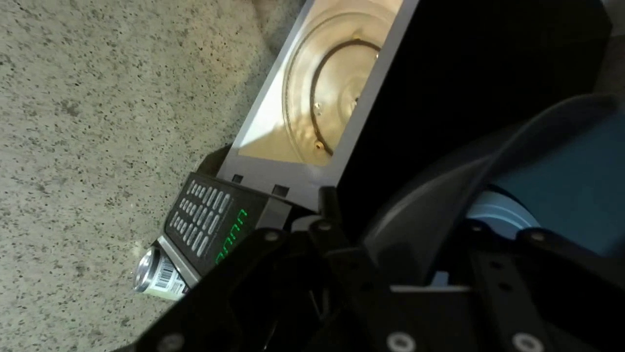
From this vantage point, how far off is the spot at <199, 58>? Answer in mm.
around 457 mm
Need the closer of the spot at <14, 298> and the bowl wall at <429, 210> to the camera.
the bowl wall at <429, 210>
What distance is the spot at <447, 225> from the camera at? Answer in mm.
around 129 mm
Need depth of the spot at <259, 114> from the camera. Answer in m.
around 0.450 m
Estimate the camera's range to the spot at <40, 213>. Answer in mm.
around 382 mm
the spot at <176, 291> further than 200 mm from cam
yes
